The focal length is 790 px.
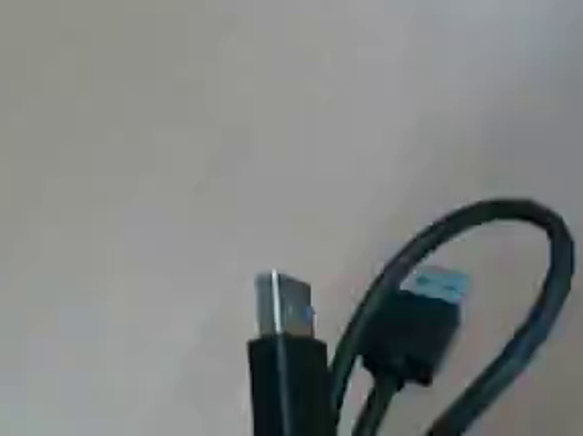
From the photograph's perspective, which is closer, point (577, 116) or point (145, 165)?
point (577, 116)

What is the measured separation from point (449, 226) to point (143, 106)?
128mm

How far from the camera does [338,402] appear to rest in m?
0.165

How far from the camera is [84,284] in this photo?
0.331 m

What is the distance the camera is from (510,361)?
10.93 inches

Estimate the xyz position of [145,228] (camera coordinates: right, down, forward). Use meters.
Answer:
(-0.056, 0.004, 0.322)

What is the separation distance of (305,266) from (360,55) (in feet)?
0.272

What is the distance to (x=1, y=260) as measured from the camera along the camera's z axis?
0.339 metres

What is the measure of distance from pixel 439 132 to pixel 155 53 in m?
0.113

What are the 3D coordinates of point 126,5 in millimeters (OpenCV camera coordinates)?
(-61, -82, 313)

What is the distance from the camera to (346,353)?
0.181 metres

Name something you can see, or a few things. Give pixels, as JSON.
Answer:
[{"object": "smooth cable", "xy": [415, 333]}]

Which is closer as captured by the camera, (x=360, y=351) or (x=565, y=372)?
(x=360, y=351)

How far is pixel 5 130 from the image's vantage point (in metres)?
0.332

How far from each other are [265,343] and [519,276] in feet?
0.500

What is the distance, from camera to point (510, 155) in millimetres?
281

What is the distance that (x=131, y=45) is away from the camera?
31.4 centimetres

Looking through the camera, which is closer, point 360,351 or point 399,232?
point 360,351
